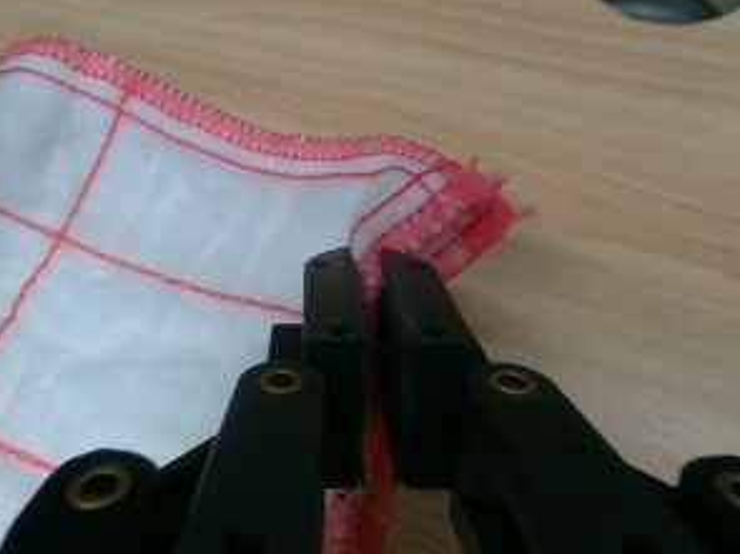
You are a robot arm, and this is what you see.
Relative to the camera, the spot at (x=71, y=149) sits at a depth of 120 millimeters.
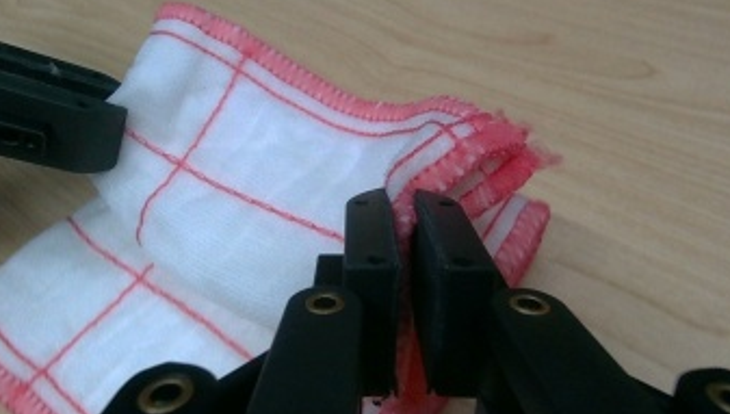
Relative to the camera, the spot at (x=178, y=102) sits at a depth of 139 millimeters.
